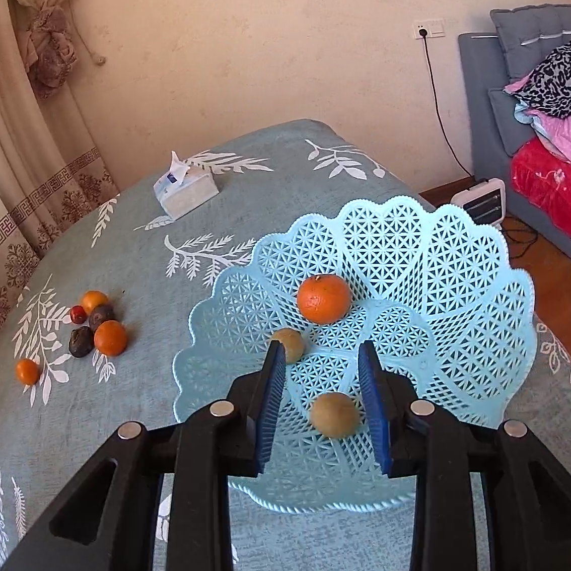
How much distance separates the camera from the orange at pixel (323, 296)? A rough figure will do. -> 217 mm.
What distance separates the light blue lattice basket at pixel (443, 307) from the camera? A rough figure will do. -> 198 mm.
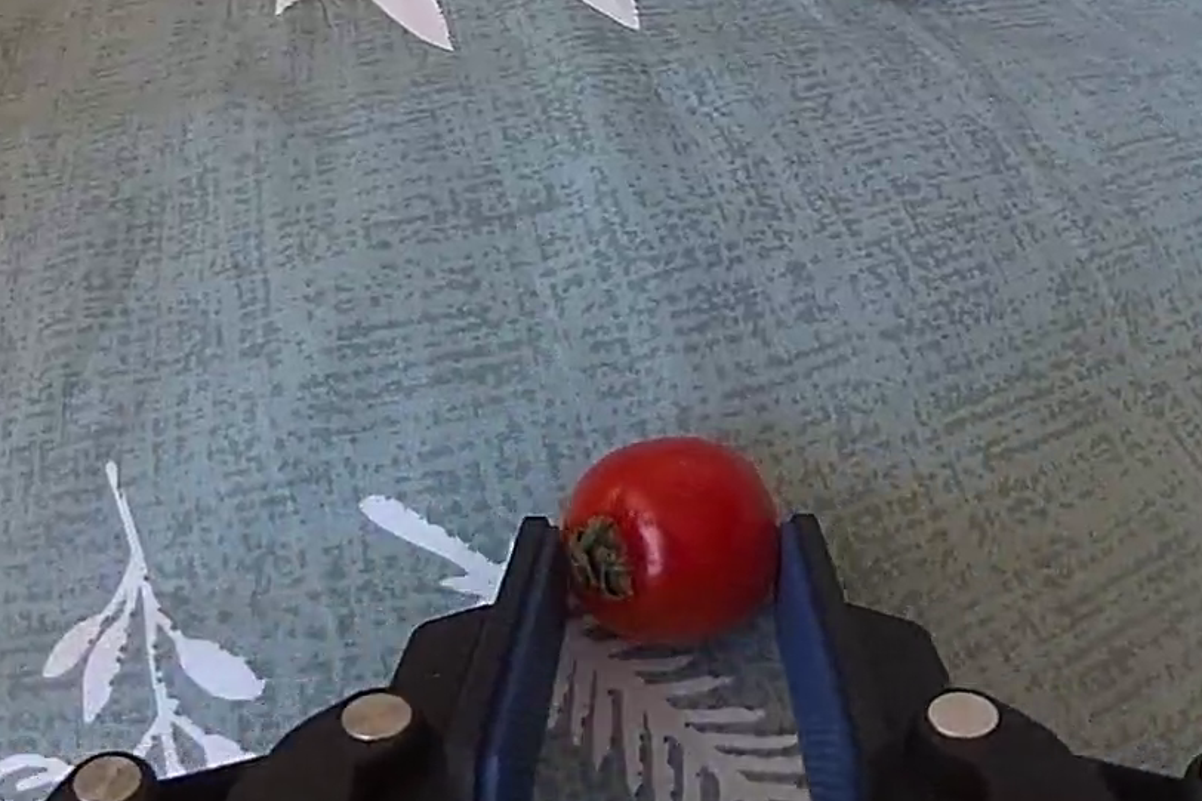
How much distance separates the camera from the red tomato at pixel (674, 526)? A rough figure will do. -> 110 mm.
